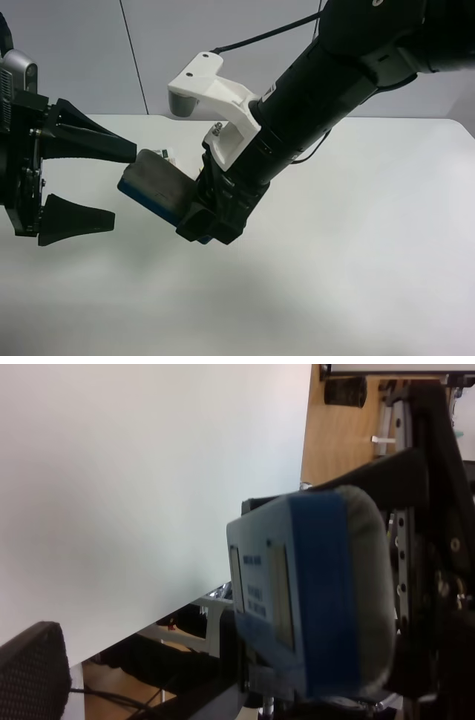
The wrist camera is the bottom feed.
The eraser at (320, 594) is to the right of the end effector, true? yes
